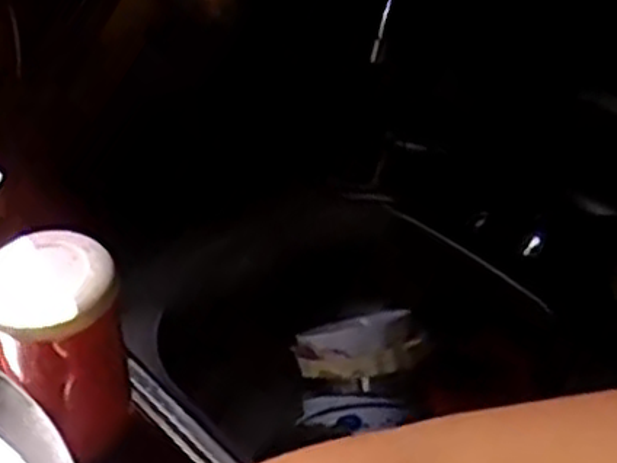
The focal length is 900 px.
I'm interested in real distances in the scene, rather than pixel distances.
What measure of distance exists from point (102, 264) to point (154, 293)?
34.4 cm

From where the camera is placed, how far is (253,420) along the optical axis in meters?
0.93

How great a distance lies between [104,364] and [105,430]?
0.155 ft

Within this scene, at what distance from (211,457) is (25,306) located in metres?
0.22

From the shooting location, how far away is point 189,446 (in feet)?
2.29

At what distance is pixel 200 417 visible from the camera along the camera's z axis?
732 mm

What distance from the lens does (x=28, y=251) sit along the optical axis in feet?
1.89

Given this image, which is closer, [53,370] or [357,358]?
[53,370]

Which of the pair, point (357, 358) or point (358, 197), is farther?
point (358, 197)

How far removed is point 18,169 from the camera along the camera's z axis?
76.2 centimetres

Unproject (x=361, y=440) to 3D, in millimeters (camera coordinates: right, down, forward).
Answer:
(21, 81, 352)

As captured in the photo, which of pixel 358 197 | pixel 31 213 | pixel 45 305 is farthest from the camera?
pixel 358 197

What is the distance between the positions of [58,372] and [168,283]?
32.7 cm

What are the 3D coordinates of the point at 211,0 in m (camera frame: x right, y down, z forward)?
(-0.077, -0.184, 0.718)

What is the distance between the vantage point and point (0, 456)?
51.5cm

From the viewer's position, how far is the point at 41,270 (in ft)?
1.85

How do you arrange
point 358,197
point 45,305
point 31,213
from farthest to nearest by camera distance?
point 358,197
point 31,213
point 45,305

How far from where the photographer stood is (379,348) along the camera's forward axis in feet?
2.76

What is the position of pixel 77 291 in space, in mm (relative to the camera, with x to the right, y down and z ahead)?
(-141, 37, 548)

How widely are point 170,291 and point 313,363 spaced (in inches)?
6.47

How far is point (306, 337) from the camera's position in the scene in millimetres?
877

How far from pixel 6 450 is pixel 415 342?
17.24 inches
